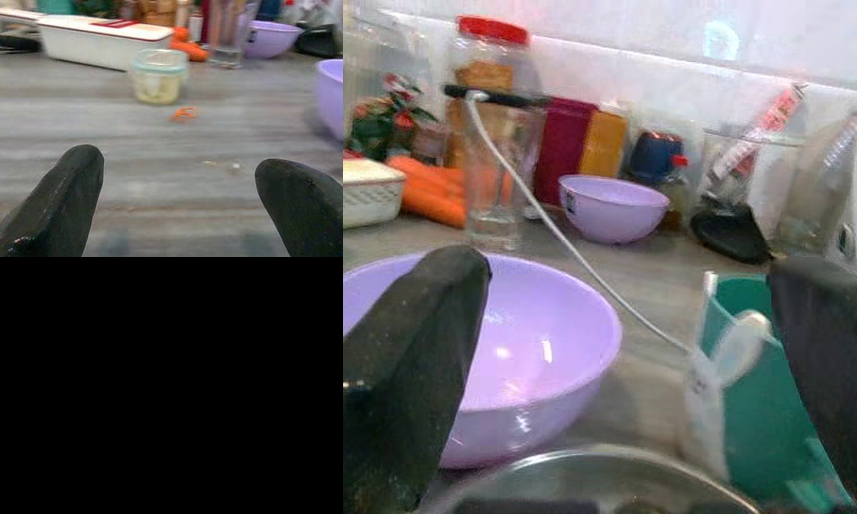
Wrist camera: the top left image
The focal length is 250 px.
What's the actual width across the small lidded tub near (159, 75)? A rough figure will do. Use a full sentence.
The small lidded tub near (159, 75) has a width of 65 mm.
